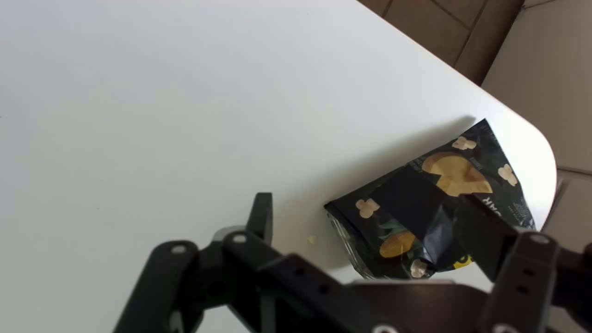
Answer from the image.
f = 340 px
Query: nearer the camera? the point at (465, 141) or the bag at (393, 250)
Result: the bag at (393, 250)
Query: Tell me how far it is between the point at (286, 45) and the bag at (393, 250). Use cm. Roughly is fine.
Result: 18 centimeters
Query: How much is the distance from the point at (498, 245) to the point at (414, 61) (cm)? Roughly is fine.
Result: 22 centimeters
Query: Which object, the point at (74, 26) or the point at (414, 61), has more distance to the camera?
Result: the point at (414, 61)
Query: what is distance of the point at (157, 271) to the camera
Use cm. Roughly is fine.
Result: 10 centimeters
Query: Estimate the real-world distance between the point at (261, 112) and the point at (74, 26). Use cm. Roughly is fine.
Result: 14 centimeters
